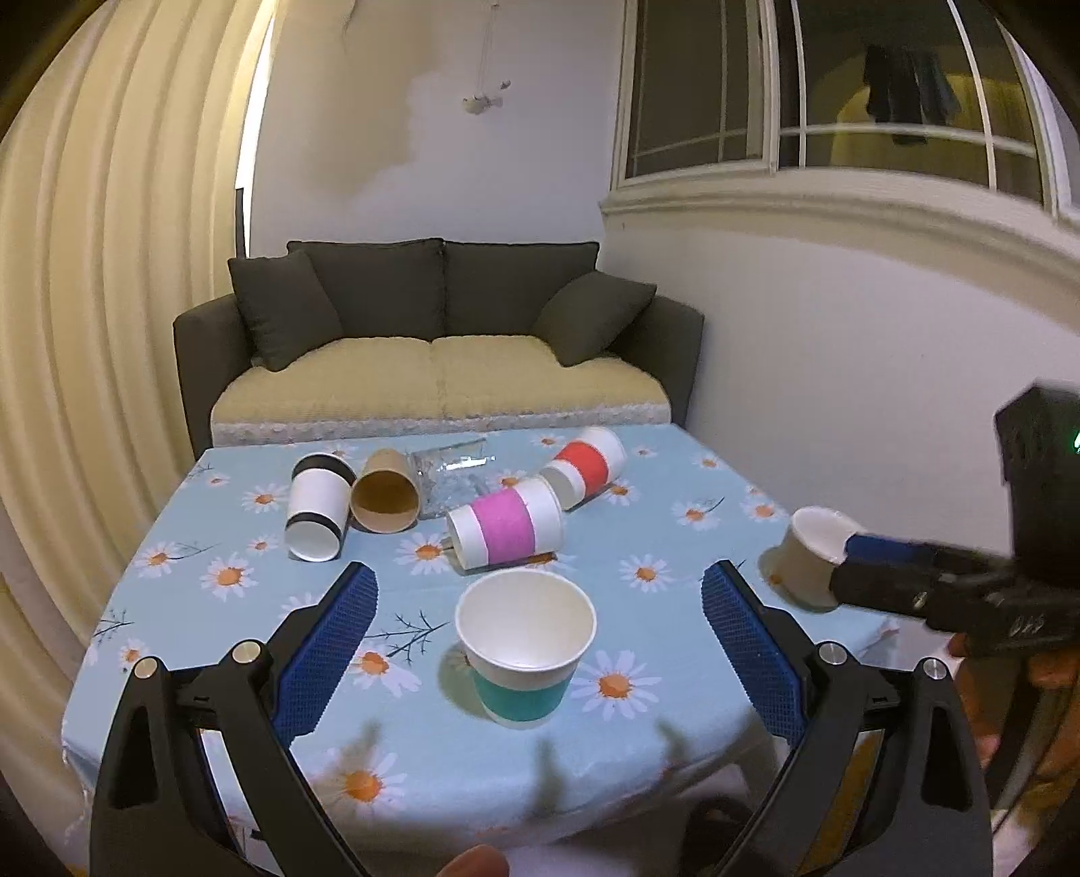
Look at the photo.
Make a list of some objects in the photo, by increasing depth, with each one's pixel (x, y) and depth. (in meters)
white teal paper cup: [524, 634]; 0.215 m
white paper cup: [813, 544]; 0.344 m
white red paper cup: [522, 521]; 0.351 m
white black paper cup: [322, 483]; 0.354 m
brown paper cup: [385, 499]; 0.410 m
white red paper cup: [597, 457]; 0.464 m
dark gray pillow: [284, 307]; 0.889 m
dark gray pillow: [583, 319]; 1.119 m
dark gray pillow: [393, 289]; 1.206 m
dark gray sofa: [392, 291]; 1.208 m
dark gray pillow: [497, 289]; 1.305 m

